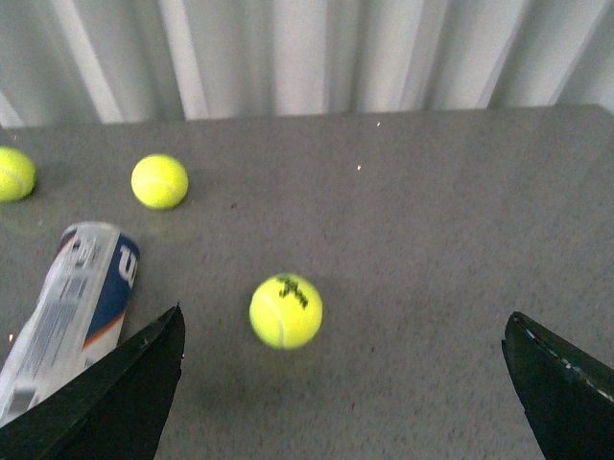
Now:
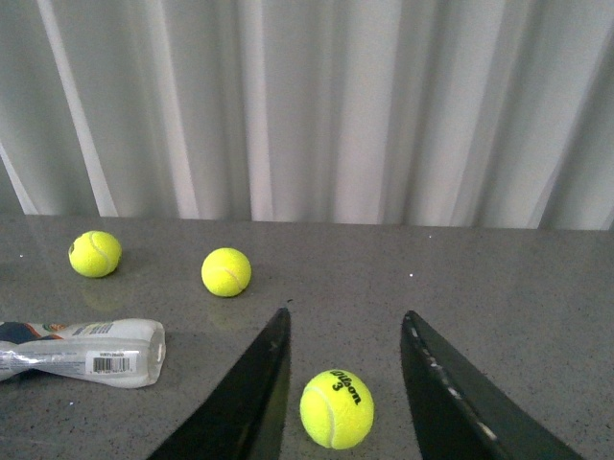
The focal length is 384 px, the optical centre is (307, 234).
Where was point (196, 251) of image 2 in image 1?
[124, 160]
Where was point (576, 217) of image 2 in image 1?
[525, 92]
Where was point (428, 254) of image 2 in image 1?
[376, 143]
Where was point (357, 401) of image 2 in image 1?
[304, 303]
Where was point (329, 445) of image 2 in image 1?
[281, 345]
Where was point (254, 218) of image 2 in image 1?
[187, 117]
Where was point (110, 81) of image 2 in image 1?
out of view
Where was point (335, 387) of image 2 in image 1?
[282, 293]
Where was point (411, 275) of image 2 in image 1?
[358, 167]
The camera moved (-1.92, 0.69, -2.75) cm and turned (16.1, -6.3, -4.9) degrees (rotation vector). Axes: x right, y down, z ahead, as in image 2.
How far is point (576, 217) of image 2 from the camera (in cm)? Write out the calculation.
Match in image 1: (525, 92)
Lens distortion: small
Corrected for the turn = (525, 92) rotated by (-16.1, 6.3, 4.9) degrees = (577, 221)
Parallax in y = 221 − 217 = 4 px, too small to triangulate
Estimated depth ≈ 72.4 cm
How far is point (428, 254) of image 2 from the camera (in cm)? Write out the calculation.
Match in image 1: (376, 143)
Lens distortion: small
Corrected for the turn = (376, 143) rotated by (-16.1, 6.3, 4.9) degrees = (422, 260)
Parallax in x = 422 − 428 = -6 px, too small to triangulate
Estimated depth ≈ 63.9 cm
